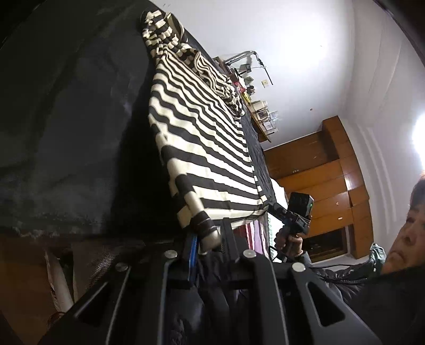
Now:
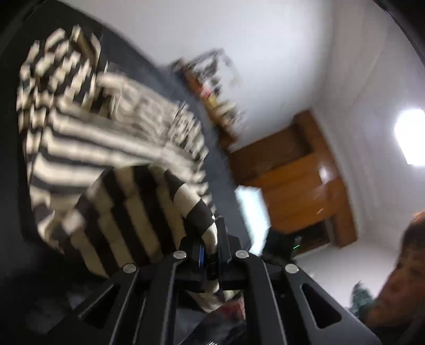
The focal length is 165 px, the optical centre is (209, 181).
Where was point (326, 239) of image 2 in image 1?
[343, 250]
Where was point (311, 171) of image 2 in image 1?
[334, 178]
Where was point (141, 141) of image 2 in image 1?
[206, 85]
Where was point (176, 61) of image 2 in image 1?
[215, 58]
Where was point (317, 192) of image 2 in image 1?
[339, 199]
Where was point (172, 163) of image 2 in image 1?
[222, 107]
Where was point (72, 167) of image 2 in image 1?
[177, 72]
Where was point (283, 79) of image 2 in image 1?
[312, 84]
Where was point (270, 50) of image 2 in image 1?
[300, 55]
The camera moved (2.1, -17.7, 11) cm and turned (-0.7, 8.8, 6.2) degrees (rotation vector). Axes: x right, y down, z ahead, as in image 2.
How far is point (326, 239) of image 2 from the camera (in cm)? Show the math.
Match in image 1: (343, 250)
Lens distortion: too large to triangulate
Depth ≈ 354.7 cm
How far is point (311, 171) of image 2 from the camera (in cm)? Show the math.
Match in image 1: (334, 178)
Lens distortion: too large to triangulate
Depth ≈ 324.5 cm
